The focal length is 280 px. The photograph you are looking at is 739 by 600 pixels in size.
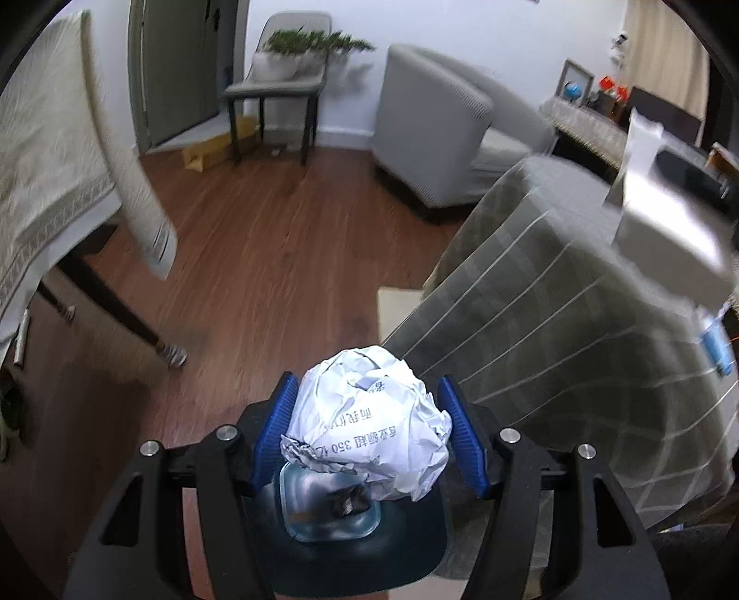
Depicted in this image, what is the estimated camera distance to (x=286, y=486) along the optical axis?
17.49 inches

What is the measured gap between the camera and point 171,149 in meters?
1.364

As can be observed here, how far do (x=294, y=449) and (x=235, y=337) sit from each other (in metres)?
0.629

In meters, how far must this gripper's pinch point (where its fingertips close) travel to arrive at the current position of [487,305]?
0.137

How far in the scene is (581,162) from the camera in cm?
114.5

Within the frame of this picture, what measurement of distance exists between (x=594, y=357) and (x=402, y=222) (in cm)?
97.1

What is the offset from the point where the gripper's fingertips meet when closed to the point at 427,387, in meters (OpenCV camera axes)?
(0.075, 0.066, 0.202)

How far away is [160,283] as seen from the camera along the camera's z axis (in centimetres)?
69.5

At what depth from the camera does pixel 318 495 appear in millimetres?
444

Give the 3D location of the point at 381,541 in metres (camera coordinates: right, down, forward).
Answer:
(0.026, 0.434, 0.388)

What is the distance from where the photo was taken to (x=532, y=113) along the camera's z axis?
3.033ft

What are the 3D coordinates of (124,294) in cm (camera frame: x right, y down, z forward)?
(-75.9, -3.3, 64.5)

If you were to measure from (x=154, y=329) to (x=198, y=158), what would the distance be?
1.011 metres

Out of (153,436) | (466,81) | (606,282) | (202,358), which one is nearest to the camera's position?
(606,282)

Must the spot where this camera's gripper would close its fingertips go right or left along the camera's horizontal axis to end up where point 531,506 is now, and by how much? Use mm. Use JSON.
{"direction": "right", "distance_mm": 38}

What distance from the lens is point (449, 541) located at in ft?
0.685

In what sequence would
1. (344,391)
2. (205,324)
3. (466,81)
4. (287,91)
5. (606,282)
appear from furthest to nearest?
(466,81)
(287,91)
(205,324)
(606,282)
(344,391)

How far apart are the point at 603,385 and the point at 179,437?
68.0cm

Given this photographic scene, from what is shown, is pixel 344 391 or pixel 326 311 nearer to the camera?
pixel 344 391

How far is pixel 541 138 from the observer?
37.26 inches

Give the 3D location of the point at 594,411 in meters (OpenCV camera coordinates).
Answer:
(0.147, 0.069, 0.130)

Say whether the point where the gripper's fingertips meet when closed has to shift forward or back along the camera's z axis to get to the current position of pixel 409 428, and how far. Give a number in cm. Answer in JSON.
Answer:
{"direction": "back", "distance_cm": 4.7}

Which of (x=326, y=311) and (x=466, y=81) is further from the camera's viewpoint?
(x=466, y=81)

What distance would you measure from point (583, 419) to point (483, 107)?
0.839m

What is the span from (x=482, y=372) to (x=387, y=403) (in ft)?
0.566

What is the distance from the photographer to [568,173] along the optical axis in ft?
0.894

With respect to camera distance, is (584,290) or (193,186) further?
(193,186)
